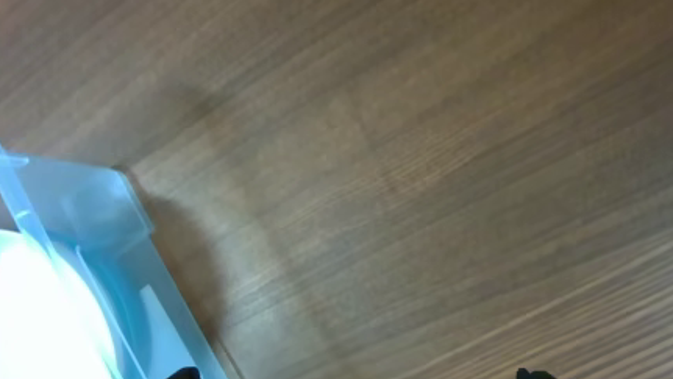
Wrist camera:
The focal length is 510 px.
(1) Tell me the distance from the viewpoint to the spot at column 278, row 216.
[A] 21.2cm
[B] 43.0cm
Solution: B
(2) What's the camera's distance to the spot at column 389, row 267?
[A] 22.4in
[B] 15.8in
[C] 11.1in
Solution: B
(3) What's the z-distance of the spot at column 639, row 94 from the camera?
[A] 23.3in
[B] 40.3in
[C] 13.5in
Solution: C
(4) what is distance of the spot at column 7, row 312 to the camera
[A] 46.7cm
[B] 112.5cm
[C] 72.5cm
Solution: A
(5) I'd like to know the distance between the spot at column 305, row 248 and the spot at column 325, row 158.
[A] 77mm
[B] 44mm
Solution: A
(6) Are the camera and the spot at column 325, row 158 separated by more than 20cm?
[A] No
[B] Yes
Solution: B
